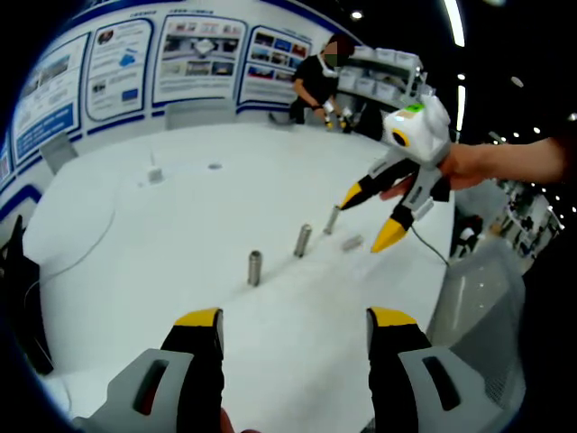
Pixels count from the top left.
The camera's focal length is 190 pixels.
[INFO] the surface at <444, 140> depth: 15 centimeters
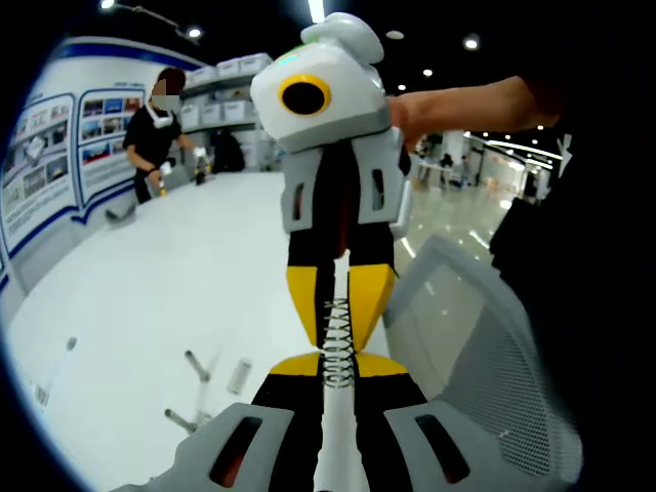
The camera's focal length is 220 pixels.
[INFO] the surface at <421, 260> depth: 34 centimeters
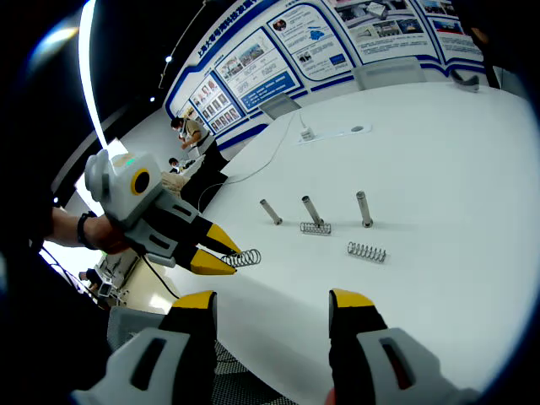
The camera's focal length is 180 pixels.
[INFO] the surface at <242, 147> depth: 345 centimeters
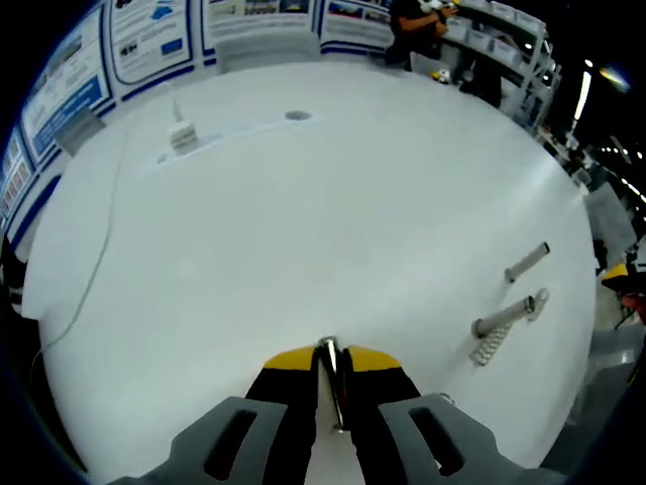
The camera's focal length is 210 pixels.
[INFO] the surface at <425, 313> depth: 14 centimeters
